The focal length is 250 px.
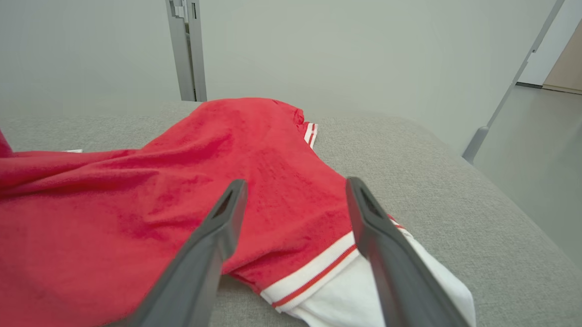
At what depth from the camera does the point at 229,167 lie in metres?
0.24

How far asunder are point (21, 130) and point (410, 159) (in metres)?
0.52

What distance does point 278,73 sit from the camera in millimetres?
712

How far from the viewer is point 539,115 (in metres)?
2.71

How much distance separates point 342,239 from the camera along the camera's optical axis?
17.8 centimetres

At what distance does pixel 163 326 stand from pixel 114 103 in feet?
1.44

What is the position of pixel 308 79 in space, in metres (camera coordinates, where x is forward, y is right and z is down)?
(0.730, 0.050, -0.248)

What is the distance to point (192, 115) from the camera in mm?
293

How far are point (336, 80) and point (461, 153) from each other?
0.58 metres

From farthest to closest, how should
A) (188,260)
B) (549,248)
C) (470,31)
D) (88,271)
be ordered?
(470,31) → (549,248) → (88,271) → (188,260)

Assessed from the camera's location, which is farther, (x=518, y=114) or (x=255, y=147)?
(x=518, y=114)

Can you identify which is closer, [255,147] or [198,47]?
[255,147]

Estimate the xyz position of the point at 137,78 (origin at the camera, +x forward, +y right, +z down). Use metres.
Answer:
(0.685, -0.435, -0.243)

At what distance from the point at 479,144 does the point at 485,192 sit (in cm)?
73.8

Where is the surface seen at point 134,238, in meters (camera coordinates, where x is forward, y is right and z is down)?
(0.180, -0.117, 0.057)

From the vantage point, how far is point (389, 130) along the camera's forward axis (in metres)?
0.43

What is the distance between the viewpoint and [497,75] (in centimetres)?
76.4

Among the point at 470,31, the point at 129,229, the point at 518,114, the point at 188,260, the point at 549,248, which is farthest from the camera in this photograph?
the point at 518,114

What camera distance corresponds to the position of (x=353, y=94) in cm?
76.7

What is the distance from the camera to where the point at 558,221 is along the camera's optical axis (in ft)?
4.53

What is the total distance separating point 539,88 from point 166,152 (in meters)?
5.17

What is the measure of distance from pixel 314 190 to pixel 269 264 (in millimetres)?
74

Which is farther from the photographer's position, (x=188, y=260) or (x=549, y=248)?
(x=549, y=248)
